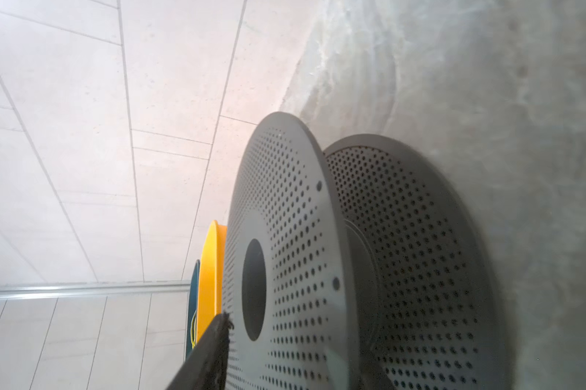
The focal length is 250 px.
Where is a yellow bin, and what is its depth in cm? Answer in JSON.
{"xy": [206, 304], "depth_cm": 39.0}
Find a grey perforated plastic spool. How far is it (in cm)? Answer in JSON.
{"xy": [438, 346], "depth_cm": 11.2}
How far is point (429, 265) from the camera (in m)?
0.121
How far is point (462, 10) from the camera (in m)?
0.121
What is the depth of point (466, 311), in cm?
10.3
